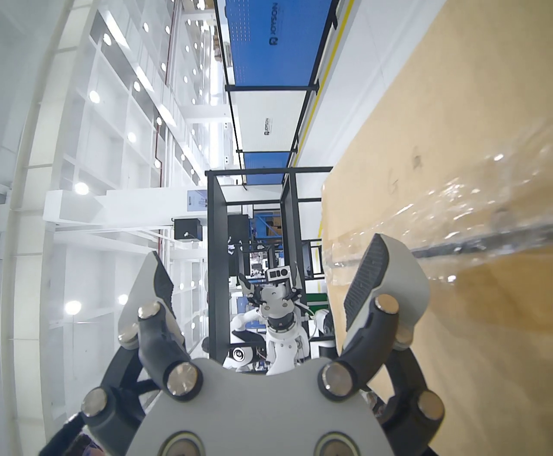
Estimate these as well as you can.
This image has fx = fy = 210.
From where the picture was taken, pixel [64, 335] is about 2615 mm away.
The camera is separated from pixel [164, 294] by 102 mm.
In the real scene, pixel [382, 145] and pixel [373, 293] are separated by 121 mm, point to point.
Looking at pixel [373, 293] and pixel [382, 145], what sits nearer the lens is pixel [373, 293].
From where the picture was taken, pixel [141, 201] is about 2978 mm away.
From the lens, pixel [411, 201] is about 125 mm away.
